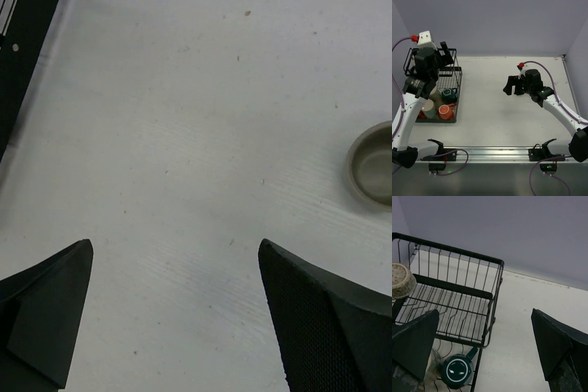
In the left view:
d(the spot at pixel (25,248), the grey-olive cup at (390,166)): 407mm
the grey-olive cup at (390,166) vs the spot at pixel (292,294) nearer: the spot at pixel (292,294)
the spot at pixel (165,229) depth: 336mm
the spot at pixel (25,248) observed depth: 394mm
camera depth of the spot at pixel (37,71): 412mm
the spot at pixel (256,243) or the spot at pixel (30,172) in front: the spot at pixel (256,243)
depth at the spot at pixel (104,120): 371mm
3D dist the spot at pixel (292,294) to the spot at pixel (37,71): 437mm
